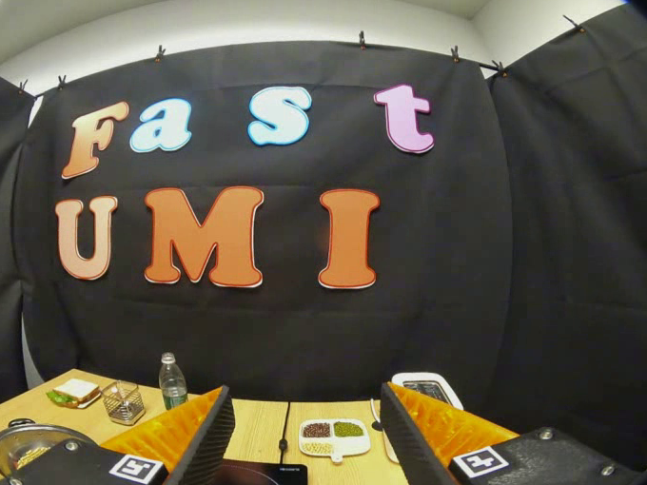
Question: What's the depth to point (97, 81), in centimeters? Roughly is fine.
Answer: It's about 80cm away.

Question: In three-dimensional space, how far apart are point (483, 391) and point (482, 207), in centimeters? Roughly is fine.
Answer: It's about 69cm.

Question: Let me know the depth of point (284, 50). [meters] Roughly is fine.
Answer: It's roughly 0.86m from the lens.

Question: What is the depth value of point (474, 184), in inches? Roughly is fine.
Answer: 34in, roughly.

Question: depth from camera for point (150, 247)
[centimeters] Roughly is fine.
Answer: The depth is 79cm.

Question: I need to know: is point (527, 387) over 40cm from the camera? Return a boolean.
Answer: true

